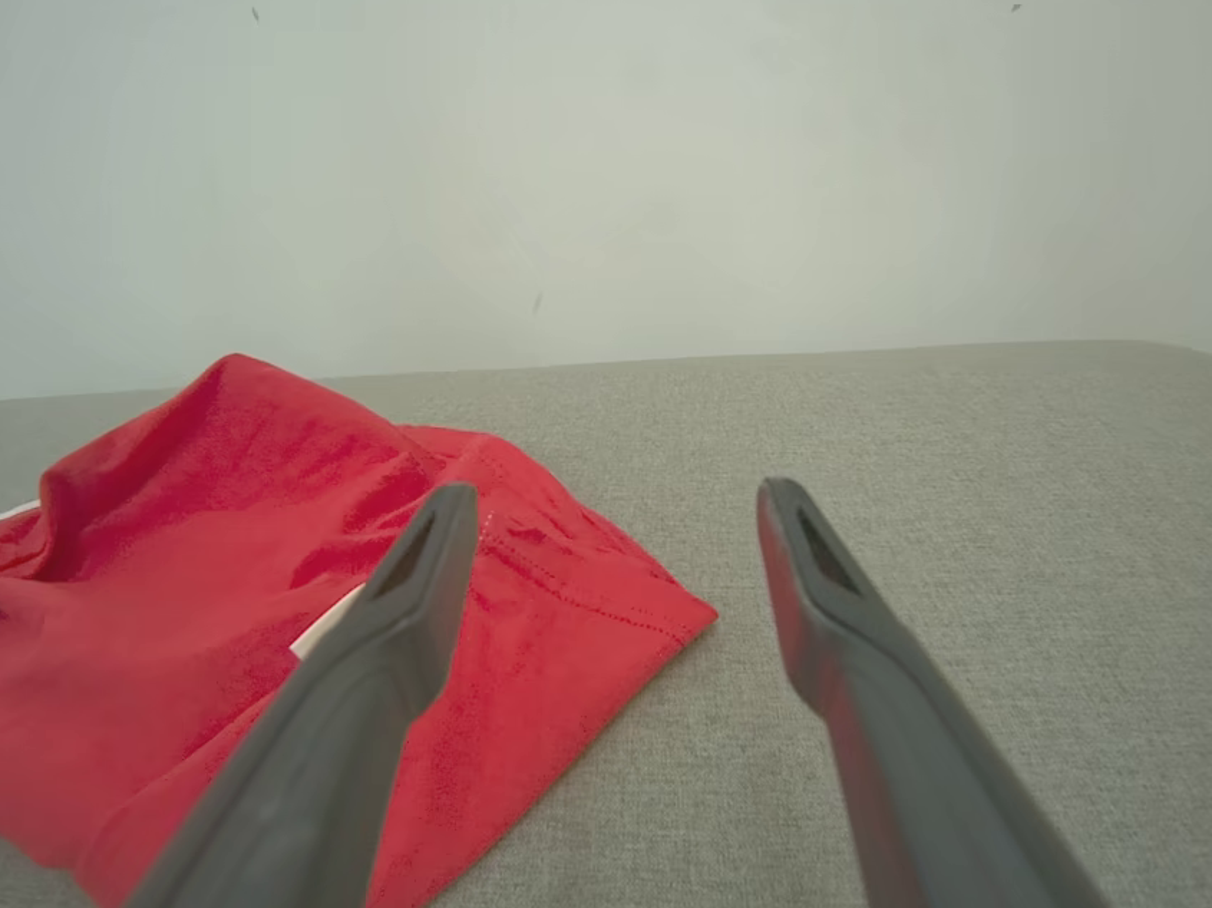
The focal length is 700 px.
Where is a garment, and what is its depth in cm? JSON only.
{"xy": [108, 610], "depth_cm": 22.5}
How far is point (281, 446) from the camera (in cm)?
29.7
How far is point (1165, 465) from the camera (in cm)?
31.7
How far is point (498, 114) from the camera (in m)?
0.552
